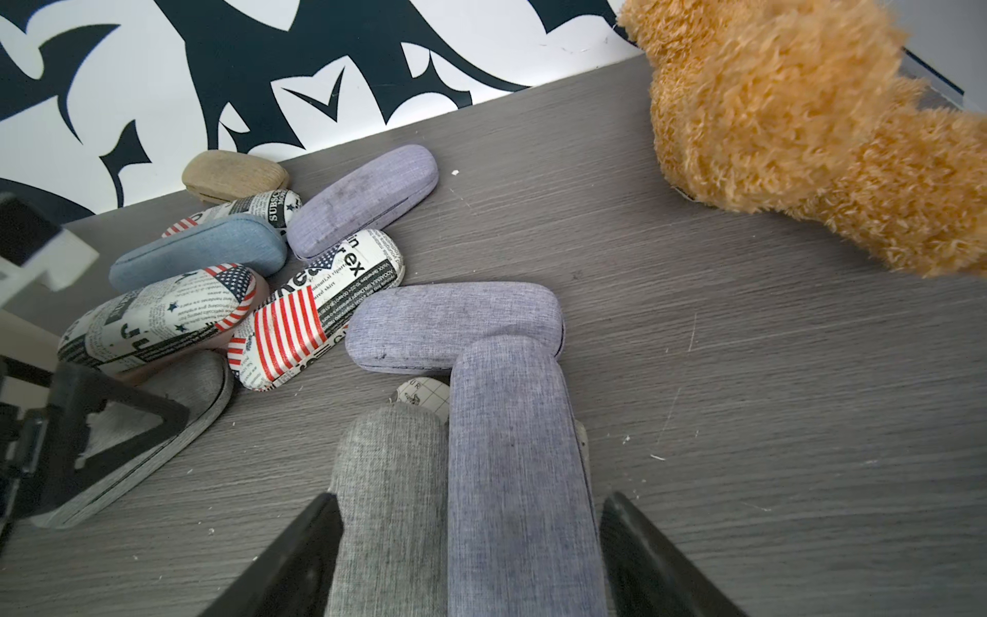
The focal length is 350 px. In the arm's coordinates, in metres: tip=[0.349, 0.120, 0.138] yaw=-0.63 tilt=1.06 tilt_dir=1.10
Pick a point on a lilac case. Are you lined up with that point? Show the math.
Lilac case: at (513, 454)
Going straight down, the gripper lands at: (515, 522)
Gap right in the picture ~ 0.000 m
Gap up in the picture ~ 0.024 m
Picture right, in the arm's axes = (cos(yaw), sin(yaw)) = (cos(-0.63), sin(-0.63)) = (0.808, -0.589)
Picture up, in the arm's axes = (-sin(yaw), cos(yaw)) = (0.589, 0.808)
Move = gap right * picture right + gap up * picture up = 0.000 * (0.808, -0.589) + 0.024 * (0.589, 0.808) = (0.014, 0.019) m
New position = tip + move = (0.349, 0.120) + (0.014, 0.019) = (0.363, 0.139) m
Distance to move = sqrt(0.014**2 + 0.019**2) = 0.024 m
Lined up (within 0.02 m)? 0.024 >= 0.02, so no
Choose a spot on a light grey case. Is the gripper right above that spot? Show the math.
Light grey case: at (390, 507)
Going straight down, the gripper lands at: (515, 522)
Gap right in the picture ~ -0.056 m
Gap up in the picture ~ 0.005 m
Picture right, in the arm's axes = (cos(yaw), sin(yaw)) = (cos(-0.63), sin(-0.63)) = (0.808, -0.589)
Picture up, in the arm's axes = (-sin(yaw), cos(yaw)) = (0.589, 0.808)
Move = gap right * picture right + gap up * picture up = -0.056 * (0.808, -0.589) + 0.005 * (0.589, 0.808) = (-0.042, 0.037) m
New position = tip + move = (0.349, 0.120) + (-0.042, 0.037) = (0.307, 0.157) m
Distance to move = sqrt((-0.042)**2 + 0.037**2) = 0.056 m
Lined up (within 0.02 m)? 0.056 >= 0.02, so no
